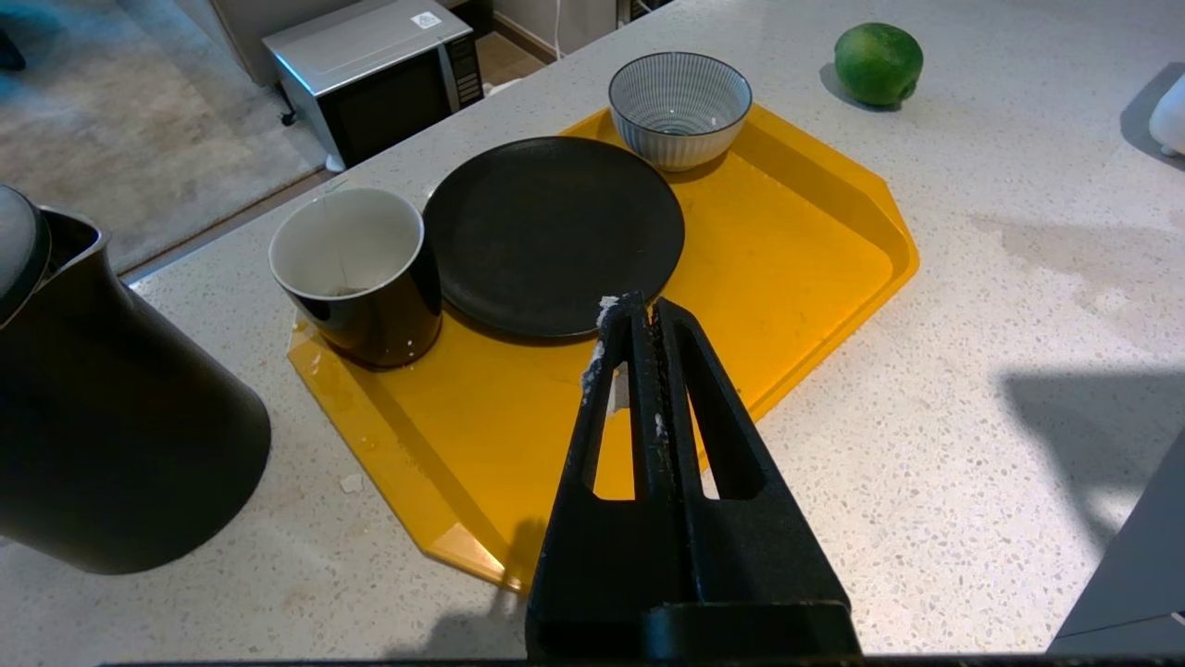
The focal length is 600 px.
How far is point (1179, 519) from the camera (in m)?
0.35
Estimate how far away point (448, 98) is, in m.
1.88
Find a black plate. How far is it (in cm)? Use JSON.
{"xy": [553, 216], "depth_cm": 48.2}
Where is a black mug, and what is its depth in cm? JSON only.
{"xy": [352, 260], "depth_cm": 40.5}
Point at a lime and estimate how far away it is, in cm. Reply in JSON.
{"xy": [878, 52], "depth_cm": 53.8}
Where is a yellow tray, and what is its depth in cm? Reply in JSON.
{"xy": [800, 253], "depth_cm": 47.5}
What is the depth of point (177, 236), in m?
1.76
